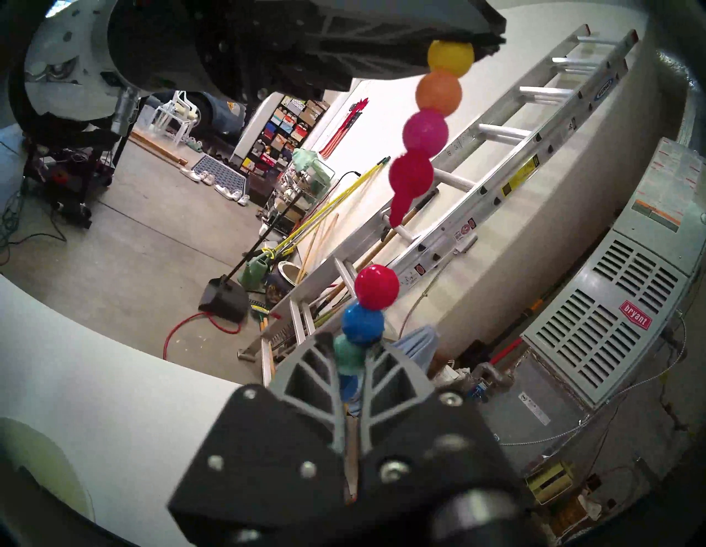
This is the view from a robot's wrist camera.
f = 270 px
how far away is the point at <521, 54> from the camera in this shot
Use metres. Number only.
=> 1.41
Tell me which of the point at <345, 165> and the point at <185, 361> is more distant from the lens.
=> point at <345, 165>
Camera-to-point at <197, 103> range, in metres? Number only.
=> 4.36
